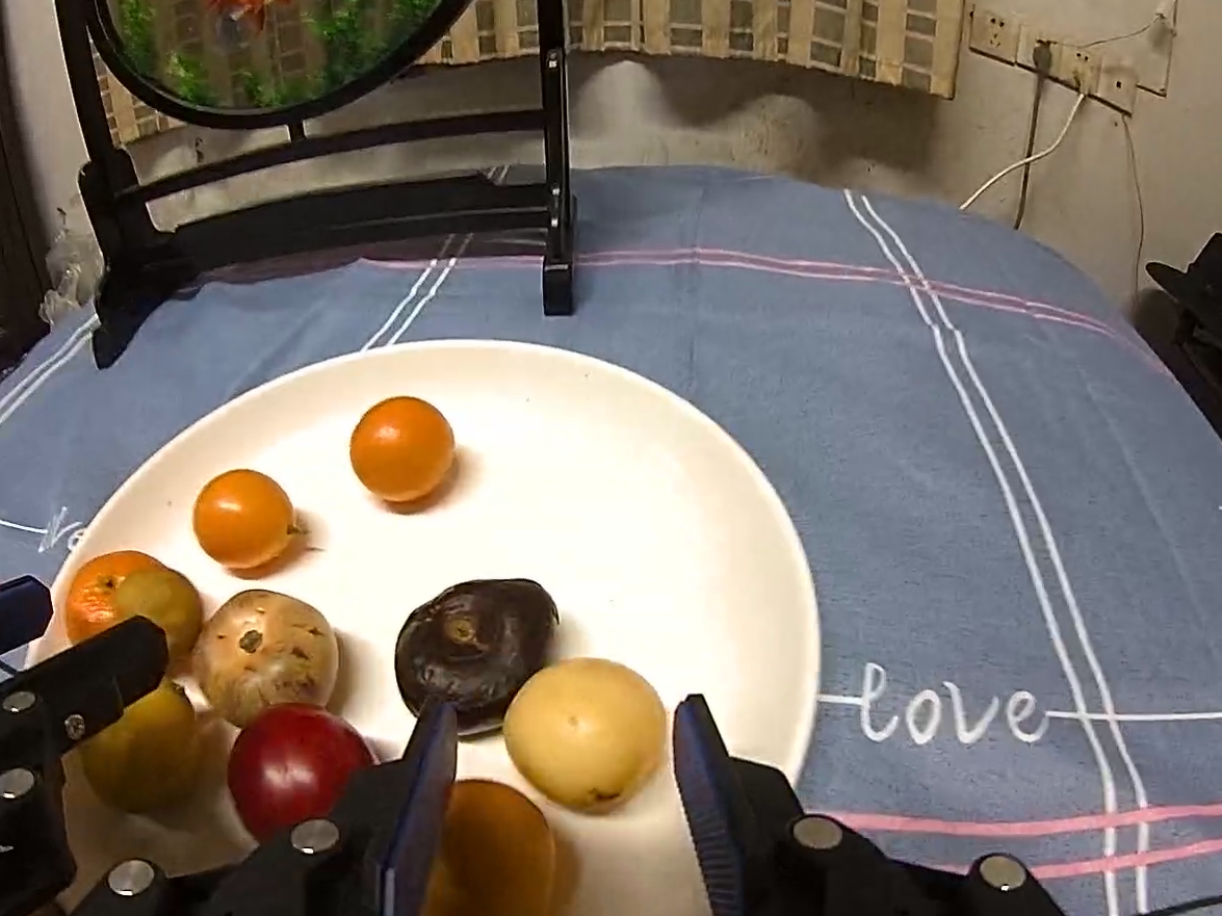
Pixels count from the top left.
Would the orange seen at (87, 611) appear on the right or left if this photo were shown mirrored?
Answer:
right
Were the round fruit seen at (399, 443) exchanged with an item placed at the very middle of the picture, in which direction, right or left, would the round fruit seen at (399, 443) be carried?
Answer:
right
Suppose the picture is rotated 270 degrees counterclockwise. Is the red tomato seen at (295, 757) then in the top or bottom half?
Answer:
top
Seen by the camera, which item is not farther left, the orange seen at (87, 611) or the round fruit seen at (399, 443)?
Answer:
the round fruit
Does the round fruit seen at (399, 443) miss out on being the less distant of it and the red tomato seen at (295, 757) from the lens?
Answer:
yes
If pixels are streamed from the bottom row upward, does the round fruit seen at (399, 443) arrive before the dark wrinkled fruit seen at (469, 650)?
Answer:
no
